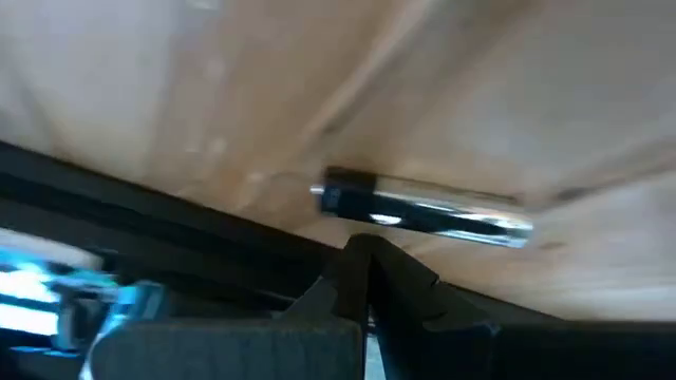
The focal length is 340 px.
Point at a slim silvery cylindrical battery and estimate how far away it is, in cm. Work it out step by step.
Location: (364, 196)
Opposite edges: (312, 187), (531, 227)
Apparent size = √((531 − 312)² + (227 − 187)²) = 223 px
Real size ≈ 5.2 cm
Depth = focal length × real size ÷ apparent size = 340 × 5.2 ÷ 223 = 7.9 cm
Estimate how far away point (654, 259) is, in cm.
8.9
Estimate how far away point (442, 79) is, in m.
0.048
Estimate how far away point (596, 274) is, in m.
0.106
